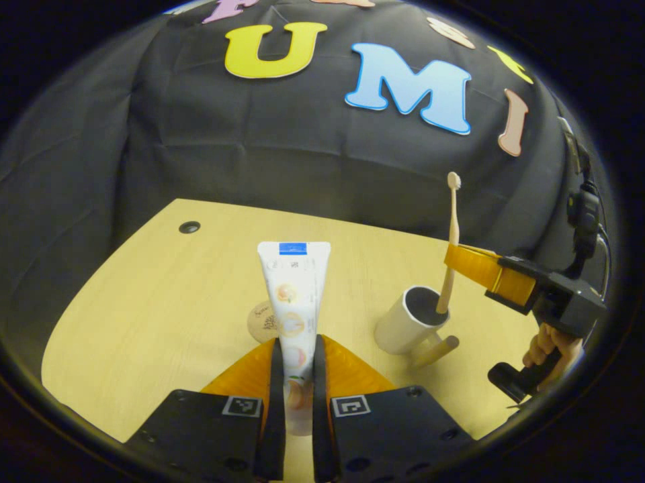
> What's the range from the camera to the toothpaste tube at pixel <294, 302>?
I'd say 9.7 centimetres.
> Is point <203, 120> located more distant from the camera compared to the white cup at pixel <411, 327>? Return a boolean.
True
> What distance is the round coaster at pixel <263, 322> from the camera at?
About 32.0 centimetres from the camera.
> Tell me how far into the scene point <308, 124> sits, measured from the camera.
It's about 58.3 centimetres away.
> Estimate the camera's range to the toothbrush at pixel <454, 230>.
Maybe 20.6 centimetres.
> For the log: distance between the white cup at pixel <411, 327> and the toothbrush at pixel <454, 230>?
Just about 16.0 centimetres.
